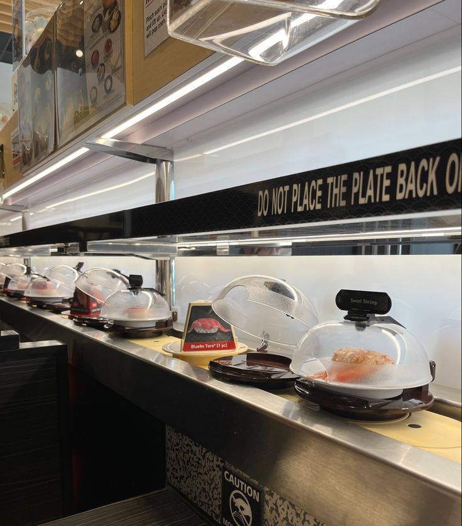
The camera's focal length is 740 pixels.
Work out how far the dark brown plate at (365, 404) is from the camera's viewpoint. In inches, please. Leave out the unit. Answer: 36.7
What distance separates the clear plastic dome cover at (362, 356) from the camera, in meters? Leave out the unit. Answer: 0.972
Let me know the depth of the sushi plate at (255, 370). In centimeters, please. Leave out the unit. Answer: 109.7
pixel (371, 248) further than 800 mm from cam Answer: Yes.
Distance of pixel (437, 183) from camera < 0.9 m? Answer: Yes.
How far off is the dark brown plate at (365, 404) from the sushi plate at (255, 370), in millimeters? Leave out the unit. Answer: 213
